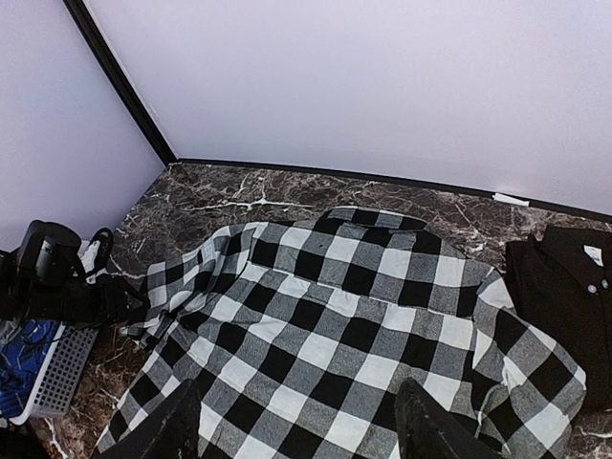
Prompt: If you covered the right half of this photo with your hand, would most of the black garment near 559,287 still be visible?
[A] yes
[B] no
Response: [B]

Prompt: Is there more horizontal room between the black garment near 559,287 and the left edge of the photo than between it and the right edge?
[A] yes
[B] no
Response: [A]

